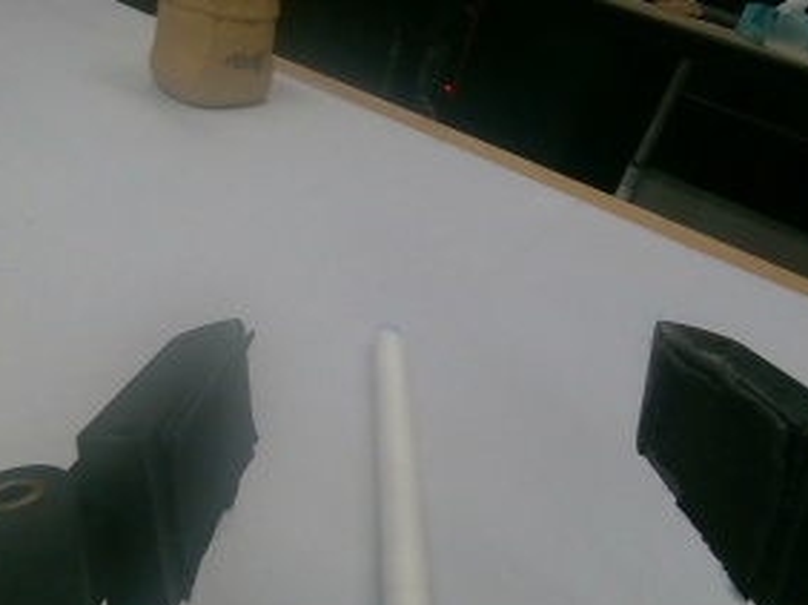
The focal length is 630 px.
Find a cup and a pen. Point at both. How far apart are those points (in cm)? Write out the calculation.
Cup: at (213, 50), depth ≈ 41.2 cm
Pen: at (399, 503), depth ≈ 18.3 cm
Gap in the image plane ≈ 27.1 cm
Depth gap = 41.2 - 18.3 = 22.9 cm
Distance = √(gap in the image plane² + depth gap²) = √(27.1² + 22.9²) = 35.5 cm
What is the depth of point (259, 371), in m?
0.230
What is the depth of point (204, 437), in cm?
7.7
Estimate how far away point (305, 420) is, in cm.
21.5
